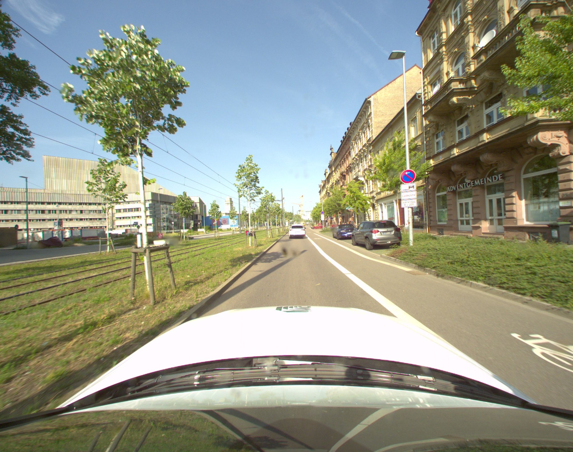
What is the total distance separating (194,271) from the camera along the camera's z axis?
25.4 ft

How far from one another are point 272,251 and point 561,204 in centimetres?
1297

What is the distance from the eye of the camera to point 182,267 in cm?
833

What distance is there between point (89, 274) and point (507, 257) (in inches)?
520

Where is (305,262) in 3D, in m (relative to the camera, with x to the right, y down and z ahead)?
(0.59, 1.49, 8.48)

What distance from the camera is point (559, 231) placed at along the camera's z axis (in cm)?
886

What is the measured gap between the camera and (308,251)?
12.0 m

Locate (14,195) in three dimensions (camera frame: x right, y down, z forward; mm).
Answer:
(-86417, -9007, 67236)

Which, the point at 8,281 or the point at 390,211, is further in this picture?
the point at 390,211

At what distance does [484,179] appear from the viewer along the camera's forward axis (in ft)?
41.3

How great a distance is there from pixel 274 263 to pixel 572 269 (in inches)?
293

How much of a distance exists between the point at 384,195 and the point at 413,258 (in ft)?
70.6

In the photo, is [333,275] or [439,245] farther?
[439,245]

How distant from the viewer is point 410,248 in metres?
8.32

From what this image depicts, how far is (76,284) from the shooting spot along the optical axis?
21.5 feet

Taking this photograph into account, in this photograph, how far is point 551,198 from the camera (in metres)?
9.80

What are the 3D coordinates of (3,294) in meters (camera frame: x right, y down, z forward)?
(-7.76, 1.87, 5.80)

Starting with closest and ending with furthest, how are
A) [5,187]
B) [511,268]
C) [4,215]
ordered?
[511,268]
[4,215]
[5,187]

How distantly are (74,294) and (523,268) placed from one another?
34.6ft

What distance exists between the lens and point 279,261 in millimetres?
9025

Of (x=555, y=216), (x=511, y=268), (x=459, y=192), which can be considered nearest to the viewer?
(x=511, y=268)

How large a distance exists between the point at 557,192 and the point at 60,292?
18187mm

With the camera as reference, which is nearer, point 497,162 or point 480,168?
point 497,162
